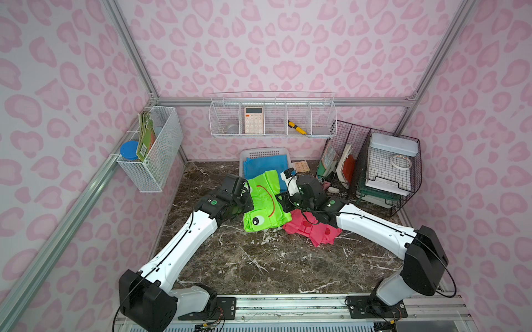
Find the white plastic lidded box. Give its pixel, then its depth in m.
(386, 168), 0.907 m
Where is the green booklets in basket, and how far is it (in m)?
(148, 134), 0.743 m
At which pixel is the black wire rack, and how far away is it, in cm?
(380, 171), 89.8 cm
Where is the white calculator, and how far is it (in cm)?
(253, 122), 95.9 cm
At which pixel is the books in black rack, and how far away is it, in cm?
(345, 169), 107.6 cm
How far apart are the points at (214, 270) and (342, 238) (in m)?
0.562
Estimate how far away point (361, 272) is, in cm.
83.0
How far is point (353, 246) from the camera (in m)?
0.897
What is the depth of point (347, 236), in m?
0.927
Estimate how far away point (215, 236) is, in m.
0.933
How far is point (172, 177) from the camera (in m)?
1.159
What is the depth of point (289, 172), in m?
0.714
